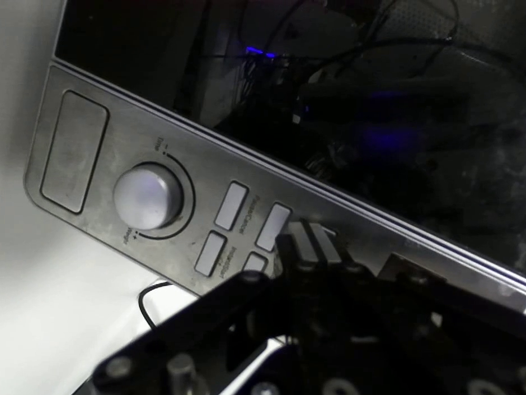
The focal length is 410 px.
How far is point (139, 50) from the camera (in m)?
0.188
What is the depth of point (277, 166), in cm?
17.9
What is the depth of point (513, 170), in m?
0.151
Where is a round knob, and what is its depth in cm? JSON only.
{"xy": [146, 195], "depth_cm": 19.0}
